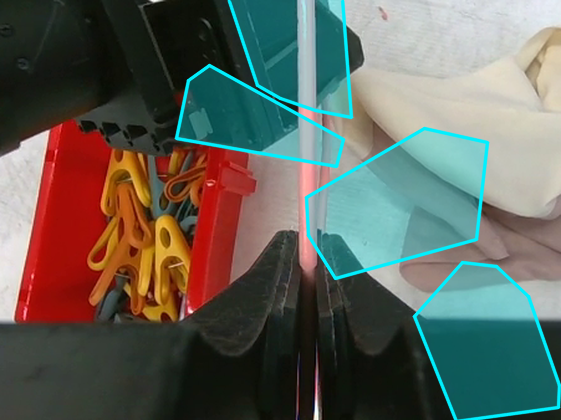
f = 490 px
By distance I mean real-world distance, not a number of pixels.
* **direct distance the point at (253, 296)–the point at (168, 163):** 28.3 cm
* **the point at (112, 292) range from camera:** 35.5 cm
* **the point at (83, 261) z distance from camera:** 35.7 cm
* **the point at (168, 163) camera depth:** 36.1 cm
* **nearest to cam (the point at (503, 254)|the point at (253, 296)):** the point at (253, 296)
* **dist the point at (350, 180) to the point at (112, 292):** 18.5 cm
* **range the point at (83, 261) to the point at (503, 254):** 28.4 cm
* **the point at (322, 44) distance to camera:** 18.9 cm
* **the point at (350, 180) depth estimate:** 34.9 cm
